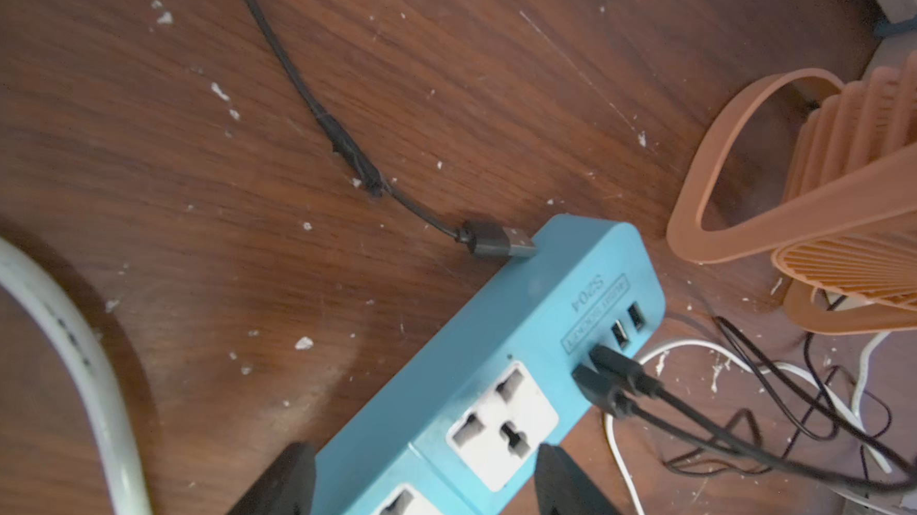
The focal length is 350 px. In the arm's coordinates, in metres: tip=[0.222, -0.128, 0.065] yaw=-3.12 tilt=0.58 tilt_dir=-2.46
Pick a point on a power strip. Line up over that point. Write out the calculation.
Power strip: at (427, 465)
Going straight down, the gripper lands at: (370, 369)
Error right in the image ≈ 0.007 m
Error up in the image ≈ -0.016 m
Image right, in the arm's axes = (cos(yaw), sin(yaw)) = (cos(-3.12), sin(-3.12)) = (-1.000, -0.022)
Image up, in the arm's axes = (-sin(yaw), cos(yaw)) = (0.022, -1.000)
Move = error right · image right + error up · image up = 0.007 · (-1.000, -0.022) + (-0.016) · (0.022, -1.000) = (-0.007, 0.016) m
New position = tip + move = (0.222, -0.128) + (-0.007, 0.016) = (0.215, -0.112) m
Distance to move = √((-0.007)² + 0.016²) = 0.017 m
Lined up before moving (within 0.02 m)? 0.017 < 0.02, so yes
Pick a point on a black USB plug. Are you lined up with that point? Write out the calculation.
Black USB plug: at (492, 241)
Going straight down, the gripper lands at: (370, 369)
Error right in the image ≈ 0.042 m
Error up in the image ≈ 0.045 m
Image right, in the arm's axes = (cos(yaw), sin(yaw)) = (cos(-3.12), sin(-3.12)) = (-1.000, -0.022)
Image up, in the arm's axes = (-sin(yaw), cos(yaw)) = (0.022, -1.000)
Move = error right · image right + error up · image up = 0.042 · (-1.000, -0.022) + 0.045 · (0.022, -1.000) = (-0.041, -0.046) m
New position = tip + move = (0.222, -0.128) + (-0.041, -0.046) = (0.181, -0.174) m
Distance to move = √((-0.041)² + (-0.046)²) = 0.062 m
Lined up (within 0.02 m)? 0.062 ≥ 0.02, so no
